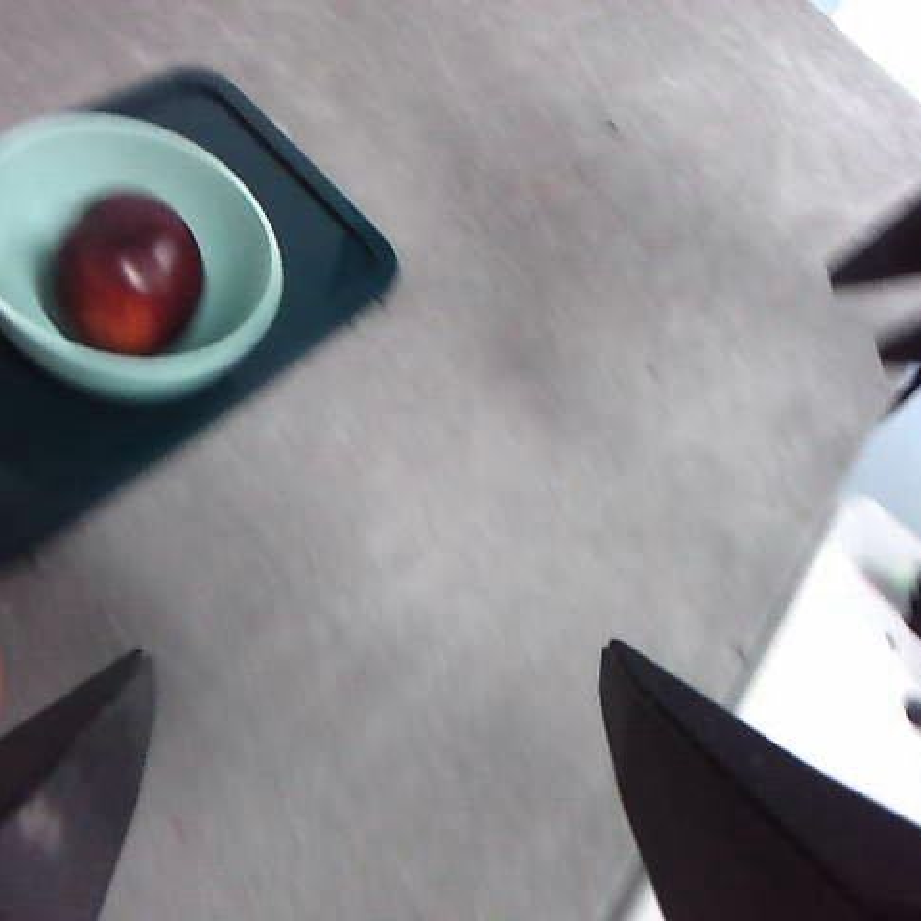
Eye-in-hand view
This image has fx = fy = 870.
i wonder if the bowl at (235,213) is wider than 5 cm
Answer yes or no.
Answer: Yes.
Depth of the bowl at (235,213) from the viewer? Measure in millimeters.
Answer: 386 mm.
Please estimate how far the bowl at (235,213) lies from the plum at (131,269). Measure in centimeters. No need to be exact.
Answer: 6 cm.
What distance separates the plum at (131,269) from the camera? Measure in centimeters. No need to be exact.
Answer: 35 cm.
